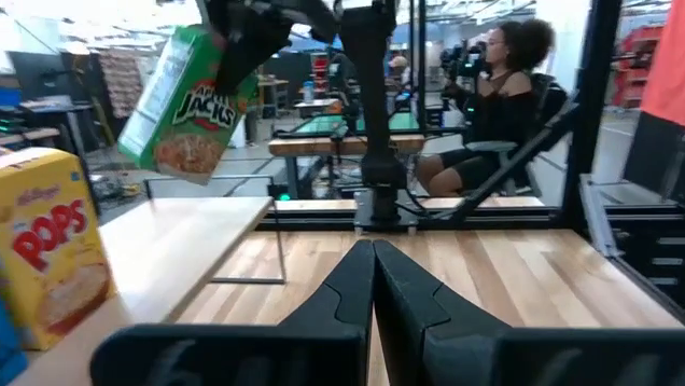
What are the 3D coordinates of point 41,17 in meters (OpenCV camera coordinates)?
(-3.163, -1.839, 3.657)

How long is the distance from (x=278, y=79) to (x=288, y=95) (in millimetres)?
239

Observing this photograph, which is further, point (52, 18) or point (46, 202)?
point (52, 18)

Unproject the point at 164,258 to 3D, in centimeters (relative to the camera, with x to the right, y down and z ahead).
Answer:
(-18.5, 6.7, 35.9)

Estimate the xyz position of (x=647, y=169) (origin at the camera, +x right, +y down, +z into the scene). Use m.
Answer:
(2.388, -0.182, 2.695)

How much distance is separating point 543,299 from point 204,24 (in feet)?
1.756

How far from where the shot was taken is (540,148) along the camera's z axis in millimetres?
645

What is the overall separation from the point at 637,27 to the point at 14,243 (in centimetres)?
536.7

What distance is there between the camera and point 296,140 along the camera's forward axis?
1.870 meters

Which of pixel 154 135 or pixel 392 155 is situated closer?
pixel 154 135

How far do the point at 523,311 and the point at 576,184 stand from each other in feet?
1.080

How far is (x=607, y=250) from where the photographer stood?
58.8 cm

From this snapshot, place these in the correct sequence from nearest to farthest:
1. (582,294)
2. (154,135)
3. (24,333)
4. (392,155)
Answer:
(24,333), (154,135), (582,294), (392,155)

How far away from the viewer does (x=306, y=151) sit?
1811 mm

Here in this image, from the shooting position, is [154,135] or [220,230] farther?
[220,230]

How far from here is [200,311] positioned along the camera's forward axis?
0.510m

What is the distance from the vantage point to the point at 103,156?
3742mm

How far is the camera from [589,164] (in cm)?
64.3

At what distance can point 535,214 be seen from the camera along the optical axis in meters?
0.720

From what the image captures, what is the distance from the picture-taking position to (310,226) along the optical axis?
757 millimetres

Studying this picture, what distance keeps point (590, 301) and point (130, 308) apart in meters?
0.556

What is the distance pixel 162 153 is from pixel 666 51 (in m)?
3.631

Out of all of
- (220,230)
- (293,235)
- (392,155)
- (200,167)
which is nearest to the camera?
(200,167)
